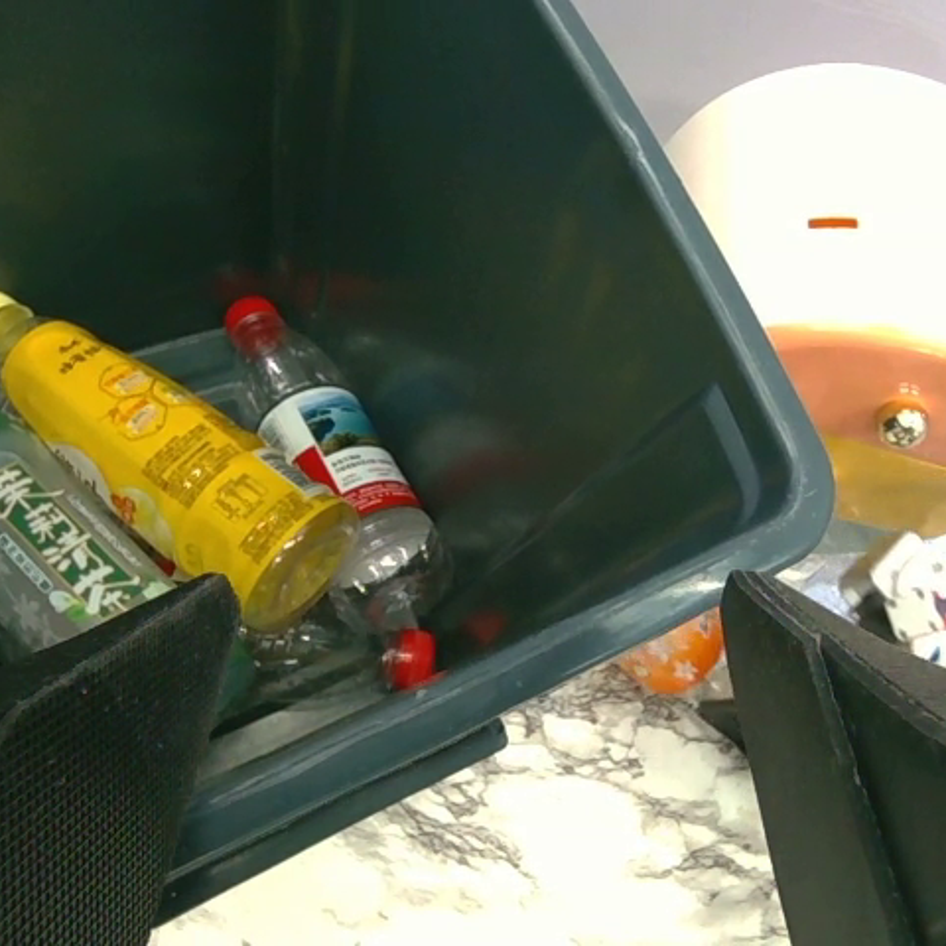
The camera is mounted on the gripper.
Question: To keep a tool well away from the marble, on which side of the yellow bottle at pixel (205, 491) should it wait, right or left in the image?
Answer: left

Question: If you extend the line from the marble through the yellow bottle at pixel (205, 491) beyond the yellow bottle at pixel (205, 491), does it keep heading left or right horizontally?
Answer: left

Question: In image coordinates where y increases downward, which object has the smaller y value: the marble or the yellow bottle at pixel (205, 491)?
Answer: the yellow bottle

